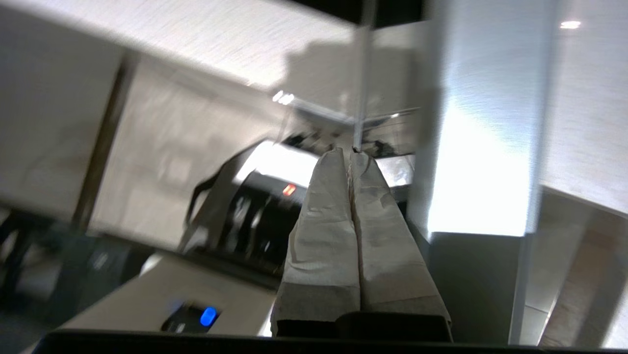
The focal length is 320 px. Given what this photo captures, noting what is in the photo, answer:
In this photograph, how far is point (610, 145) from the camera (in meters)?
0.334

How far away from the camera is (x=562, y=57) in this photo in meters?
0.334

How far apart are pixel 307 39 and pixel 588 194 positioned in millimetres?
350

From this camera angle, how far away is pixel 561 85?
0.335 m

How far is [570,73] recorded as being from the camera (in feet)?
1.096

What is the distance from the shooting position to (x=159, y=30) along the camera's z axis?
360 mm

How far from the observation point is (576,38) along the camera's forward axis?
0.332m

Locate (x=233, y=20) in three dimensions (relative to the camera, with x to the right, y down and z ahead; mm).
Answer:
(-92, -177, 354)

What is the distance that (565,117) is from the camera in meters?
0.336

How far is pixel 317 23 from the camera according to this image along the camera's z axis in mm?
345

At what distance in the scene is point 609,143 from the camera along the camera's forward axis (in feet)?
1.096

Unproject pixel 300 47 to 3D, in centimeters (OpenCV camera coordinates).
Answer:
(-1.7, -14.5, 35.1)

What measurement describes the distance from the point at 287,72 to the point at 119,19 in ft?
0.677

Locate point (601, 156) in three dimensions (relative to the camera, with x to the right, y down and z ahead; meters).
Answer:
(0.308, -0.023, 0.335)

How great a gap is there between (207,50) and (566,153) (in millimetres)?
413
